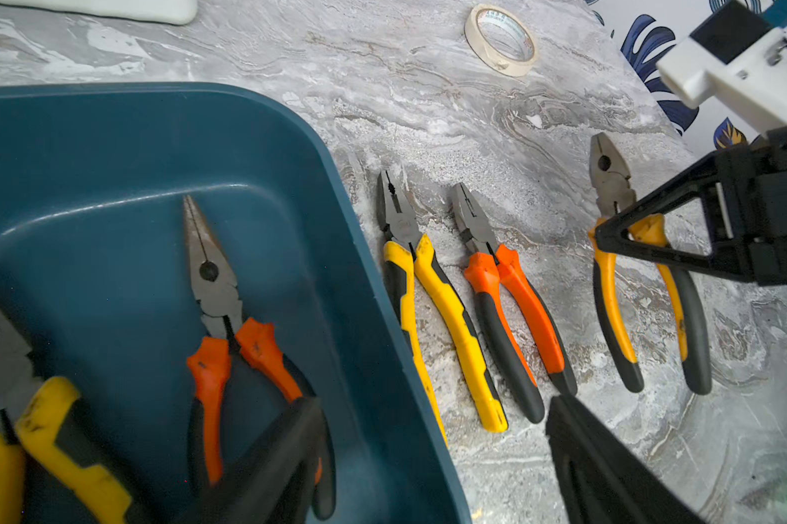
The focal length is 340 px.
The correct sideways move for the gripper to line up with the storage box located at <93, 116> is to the left.
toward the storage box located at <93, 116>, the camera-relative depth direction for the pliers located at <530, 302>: closer
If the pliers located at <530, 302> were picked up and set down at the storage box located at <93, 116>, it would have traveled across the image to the left.
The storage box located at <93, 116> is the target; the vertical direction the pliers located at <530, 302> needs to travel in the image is up.
